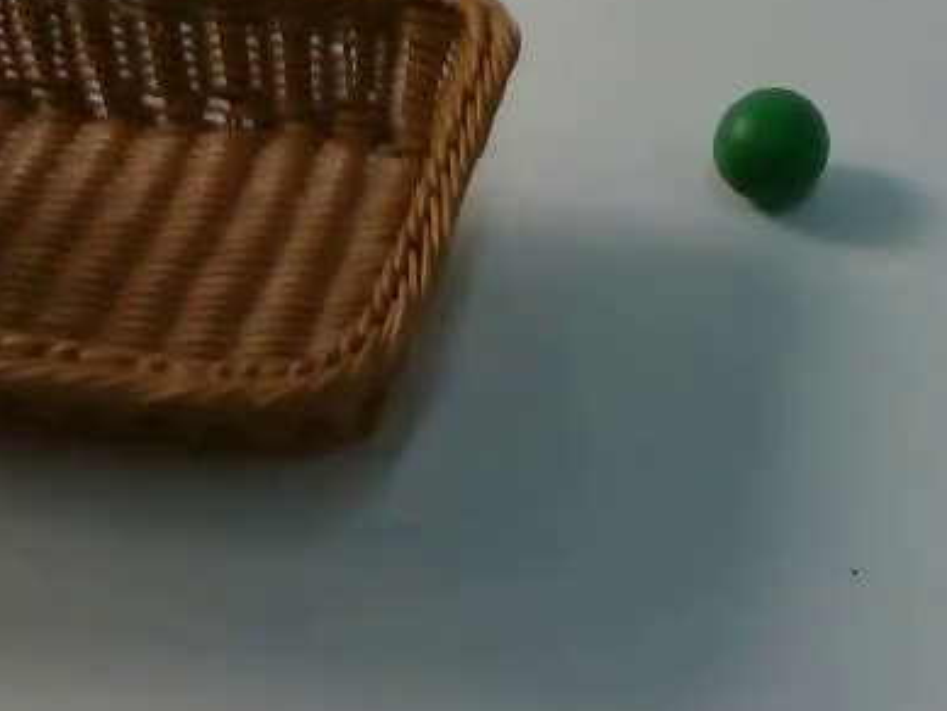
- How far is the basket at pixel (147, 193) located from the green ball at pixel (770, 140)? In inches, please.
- 9.5 inches or so.
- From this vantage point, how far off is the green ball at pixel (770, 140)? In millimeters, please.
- Around 547 millimeters.
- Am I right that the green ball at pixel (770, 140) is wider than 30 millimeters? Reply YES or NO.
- YES.
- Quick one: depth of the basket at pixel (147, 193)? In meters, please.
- 0.578 meters.
